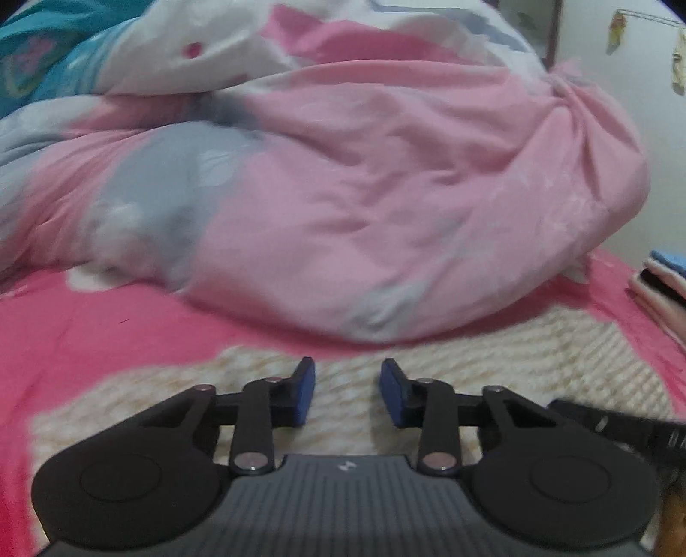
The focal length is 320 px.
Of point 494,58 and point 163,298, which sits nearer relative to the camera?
point 163,298

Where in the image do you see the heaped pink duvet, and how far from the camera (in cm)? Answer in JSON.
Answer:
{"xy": [386, 193], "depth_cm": 24.0}

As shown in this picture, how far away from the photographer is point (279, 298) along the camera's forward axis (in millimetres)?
199

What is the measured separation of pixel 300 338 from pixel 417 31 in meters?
0.352

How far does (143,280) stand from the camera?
0.227m

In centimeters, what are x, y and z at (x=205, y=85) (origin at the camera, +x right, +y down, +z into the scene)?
(-15.3, -22.8, 26.9)

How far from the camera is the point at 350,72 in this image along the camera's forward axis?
0.263 metres

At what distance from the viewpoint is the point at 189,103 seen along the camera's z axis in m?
0.282

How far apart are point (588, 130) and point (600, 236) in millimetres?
124

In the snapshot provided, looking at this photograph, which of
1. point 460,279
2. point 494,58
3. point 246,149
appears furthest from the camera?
point 494,58

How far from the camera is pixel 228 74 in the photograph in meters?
0.266

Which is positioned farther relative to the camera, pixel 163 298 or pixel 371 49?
pixel 371 49

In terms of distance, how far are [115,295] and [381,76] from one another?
312mm

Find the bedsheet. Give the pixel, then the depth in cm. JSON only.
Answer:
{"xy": [107, 343], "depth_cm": 16.9}

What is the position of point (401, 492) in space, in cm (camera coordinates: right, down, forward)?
(1.1, 3.9, 5.3)

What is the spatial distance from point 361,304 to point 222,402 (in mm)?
128

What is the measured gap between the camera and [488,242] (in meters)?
0.207

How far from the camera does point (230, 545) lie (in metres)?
0.038

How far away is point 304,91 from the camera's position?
26.7 cm
